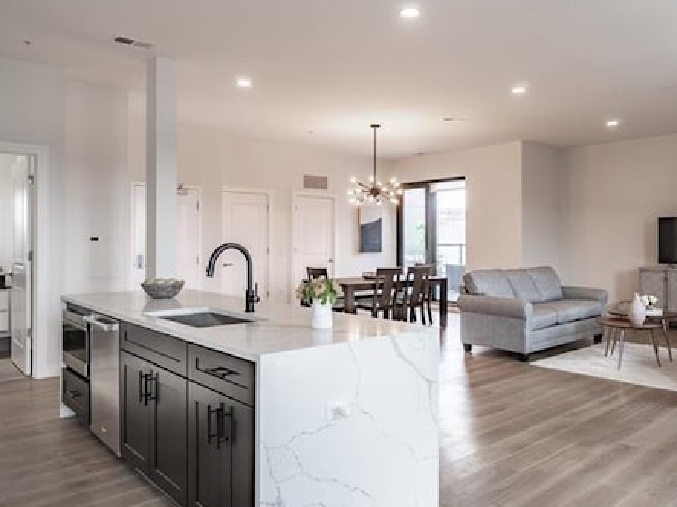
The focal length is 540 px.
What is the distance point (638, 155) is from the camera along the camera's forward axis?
8101 millimetres

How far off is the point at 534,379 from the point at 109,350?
356cm

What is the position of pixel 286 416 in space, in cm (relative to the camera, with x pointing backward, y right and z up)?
(-204, -19, -60)

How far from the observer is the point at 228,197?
850 centimetres

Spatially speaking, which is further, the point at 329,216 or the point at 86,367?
the point at 329,216

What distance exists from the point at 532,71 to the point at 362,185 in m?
4.67

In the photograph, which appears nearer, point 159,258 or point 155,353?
point 155,353

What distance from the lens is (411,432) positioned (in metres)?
2.38

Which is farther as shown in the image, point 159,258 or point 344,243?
point 344,243

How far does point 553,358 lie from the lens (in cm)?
570

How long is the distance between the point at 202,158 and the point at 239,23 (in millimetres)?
4328

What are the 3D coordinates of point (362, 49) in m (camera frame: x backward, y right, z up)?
(-4.44, 0.21, 1.69)

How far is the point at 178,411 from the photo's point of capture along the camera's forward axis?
2.57 metres

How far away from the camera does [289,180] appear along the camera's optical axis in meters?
9.23

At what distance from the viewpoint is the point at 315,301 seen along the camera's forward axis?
96.7 inches

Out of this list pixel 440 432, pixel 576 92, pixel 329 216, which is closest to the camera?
pixel 440 432

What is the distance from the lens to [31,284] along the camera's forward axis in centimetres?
537

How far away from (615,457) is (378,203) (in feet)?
24.3

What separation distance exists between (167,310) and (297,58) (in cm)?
261

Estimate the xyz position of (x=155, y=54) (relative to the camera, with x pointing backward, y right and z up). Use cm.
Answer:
(-475, -157, 172)

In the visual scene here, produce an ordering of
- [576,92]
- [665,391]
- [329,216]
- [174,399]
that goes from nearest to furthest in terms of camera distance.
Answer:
[174,399] → [665,391] → [576,92] → [329,216]

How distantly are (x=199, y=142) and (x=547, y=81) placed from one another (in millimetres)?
5009

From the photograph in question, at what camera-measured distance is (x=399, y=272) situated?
22.6ft
